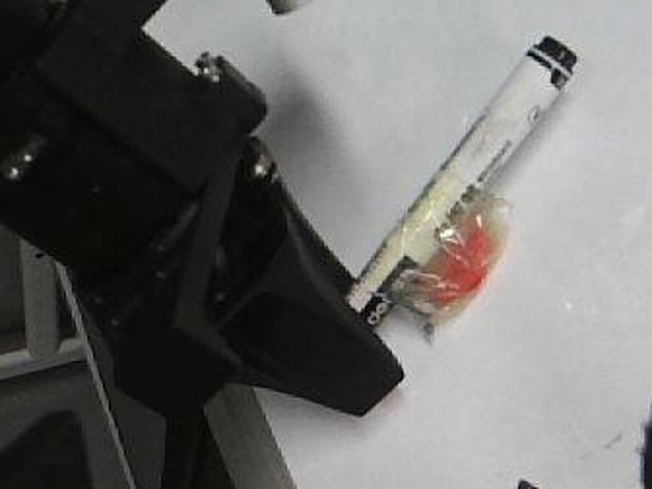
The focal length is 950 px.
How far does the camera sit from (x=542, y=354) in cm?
27.9

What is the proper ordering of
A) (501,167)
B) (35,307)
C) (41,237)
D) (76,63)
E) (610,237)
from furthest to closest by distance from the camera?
(35,307)
(501,167)
(610,237)
(41,237)
(76,63)

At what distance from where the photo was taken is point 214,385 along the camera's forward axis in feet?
0.776

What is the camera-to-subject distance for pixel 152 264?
24.5 cm

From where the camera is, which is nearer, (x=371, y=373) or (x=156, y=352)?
(x=156, y=352)

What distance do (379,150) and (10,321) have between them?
102.3 cm

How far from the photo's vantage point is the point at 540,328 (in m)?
0.282

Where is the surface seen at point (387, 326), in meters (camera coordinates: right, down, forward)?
(0.020, 0.027, 0.314)

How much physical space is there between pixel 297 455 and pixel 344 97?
132mm

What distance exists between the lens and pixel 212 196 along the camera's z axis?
0.786 feet

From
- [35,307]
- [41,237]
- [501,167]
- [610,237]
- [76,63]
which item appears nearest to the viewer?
[76,63]

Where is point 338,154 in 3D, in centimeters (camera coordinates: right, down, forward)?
(0.5, -3.4, 35.2)

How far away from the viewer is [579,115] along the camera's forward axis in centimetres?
29.5

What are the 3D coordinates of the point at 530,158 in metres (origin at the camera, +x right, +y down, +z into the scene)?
(0.066, -0.028, 0.301)

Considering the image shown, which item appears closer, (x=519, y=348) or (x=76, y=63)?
(x=76, y=63)

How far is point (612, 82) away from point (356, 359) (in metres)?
0.117

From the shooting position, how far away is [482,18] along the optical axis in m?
0.330

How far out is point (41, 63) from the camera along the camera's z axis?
222 millimetres

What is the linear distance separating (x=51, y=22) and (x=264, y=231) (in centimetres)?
7.2

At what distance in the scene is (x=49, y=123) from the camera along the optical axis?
23.1 cm

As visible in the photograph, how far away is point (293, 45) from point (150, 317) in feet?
0.597

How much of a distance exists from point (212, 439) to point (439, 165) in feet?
0.416

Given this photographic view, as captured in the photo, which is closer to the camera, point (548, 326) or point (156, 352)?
point (156, 352)
